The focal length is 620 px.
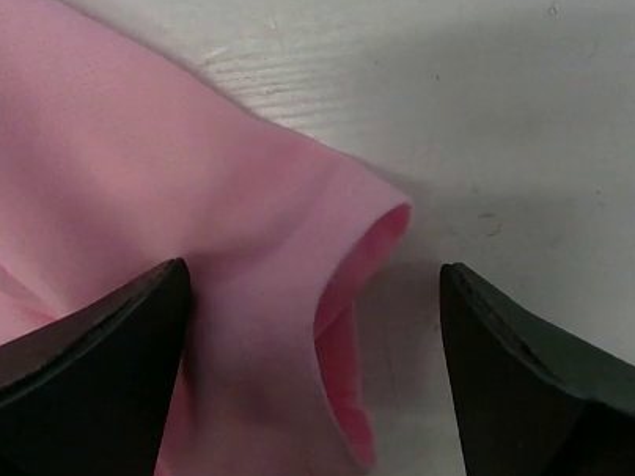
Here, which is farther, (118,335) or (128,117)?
(128,117)

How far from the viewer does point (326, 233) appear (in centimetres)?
13.8

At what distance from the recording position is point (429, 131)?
14.8 centimetres

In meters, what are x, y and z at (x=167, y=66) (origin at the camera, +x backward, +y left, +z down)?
(-0.146, 0.036, -0.041)

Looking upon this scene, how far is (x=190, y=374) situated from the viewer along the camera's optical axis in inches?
5.89

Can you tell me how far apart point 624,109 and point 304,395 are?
3.94 inches

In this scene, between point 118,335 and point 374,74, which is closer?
point 118,335

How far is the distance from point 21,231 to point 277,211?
6.1cm

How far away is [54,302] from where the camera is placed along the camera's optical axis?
150 mm

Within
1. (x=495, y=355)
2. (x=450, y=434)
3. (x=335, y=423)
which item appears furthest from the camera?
(x=450, y=434)

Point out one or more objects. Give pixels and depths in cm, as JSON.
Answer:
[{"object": "pink sleeve", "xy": [230, 230], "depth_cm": 14.7}]

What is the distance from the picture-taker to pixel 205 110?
0.146m

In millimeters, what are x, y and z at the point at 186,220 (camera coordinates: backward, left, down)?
(-150, 31, -4)

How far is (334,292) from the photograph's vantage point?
5.47 inches

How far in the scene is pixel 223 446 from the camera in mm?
147

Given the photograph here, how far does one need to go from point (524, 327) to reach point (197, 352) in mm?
80

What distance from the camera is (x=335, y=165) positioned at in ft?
0.470
